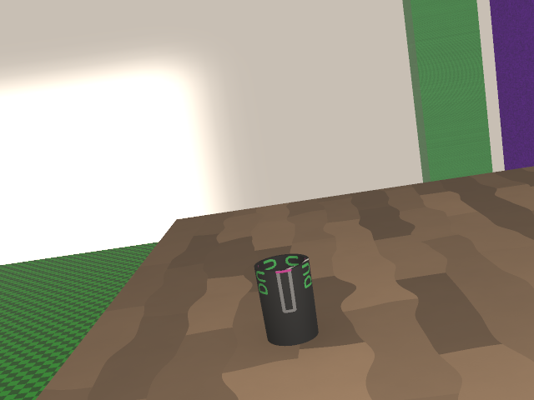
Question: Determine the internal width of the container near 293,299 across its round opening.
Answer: 2.9 cm

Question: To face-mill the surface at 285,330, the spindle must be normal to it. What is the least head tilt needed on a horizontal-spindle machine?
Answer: 1 degree

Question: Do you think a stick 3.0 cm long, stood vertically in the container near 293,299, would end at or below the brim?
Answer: yes

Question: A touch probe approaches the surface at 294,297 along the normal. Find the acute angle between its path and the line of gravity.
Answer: 89 degrees

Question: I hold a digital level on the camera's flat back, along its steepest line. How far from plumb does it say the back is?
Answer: 10 degrees

